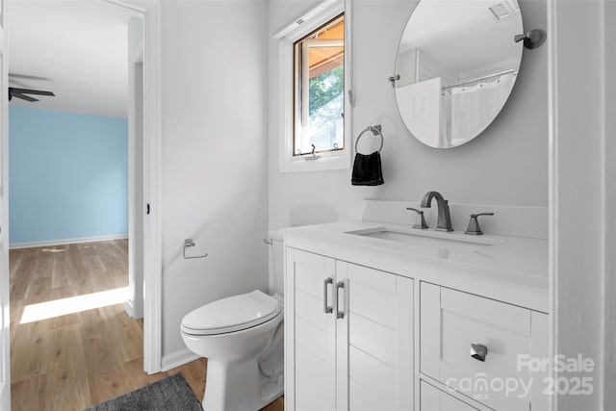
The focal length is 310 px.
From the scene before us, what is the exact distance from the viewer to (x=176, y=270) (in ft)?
6.21

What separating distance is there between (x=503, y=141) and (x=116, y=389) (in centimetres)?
219

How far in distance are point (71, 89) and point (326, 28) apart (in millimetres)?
4258

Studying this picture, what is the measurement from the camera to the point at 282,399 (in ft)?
5.36

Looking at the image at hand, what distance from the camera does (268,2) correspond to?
88.4 inches

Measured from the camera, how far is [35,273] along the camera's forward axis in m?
3.75

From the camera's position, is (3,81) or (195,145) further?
(195,145)

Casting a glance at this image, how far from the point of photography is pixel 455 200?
123 cm

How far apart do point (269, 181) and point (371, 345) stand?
157cm

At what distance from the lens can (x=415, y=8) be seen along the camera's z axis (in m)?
1.32

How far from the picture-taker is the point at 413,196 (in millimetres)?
1378

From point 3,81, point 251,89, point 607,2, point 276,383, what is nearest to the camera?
point 607,2

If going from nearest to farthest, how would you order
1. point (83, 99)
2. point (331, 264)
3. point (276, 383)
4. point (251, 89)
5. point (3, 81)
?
point (331, 264), point (3, 81), point (276, 383), point (251, 89), point (83, 99)

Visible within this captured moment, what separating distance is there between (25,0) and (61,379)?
2.60 m

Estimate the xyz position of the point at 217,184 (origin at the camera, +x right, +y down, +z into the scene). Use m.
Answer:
(-0.60, -0.14, 2.05)

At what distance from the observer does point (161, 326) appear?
1836 mm

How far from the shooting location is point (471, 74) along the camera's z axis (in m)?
1.16

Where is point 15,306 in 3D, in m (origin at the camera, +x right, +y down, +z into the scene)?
(-2.58, 0.89, 2.73)

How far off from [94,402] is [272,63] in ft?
7.47

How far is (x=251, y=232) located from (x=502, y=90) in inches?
66.4

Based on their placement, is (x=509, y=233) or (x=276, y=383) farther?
(x=276, y=383)

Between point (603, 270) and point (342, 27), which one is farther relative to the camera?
point (342, 27)

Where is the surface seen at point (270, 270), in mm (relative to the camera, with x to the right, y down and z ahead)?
(-269, 475, 2238)
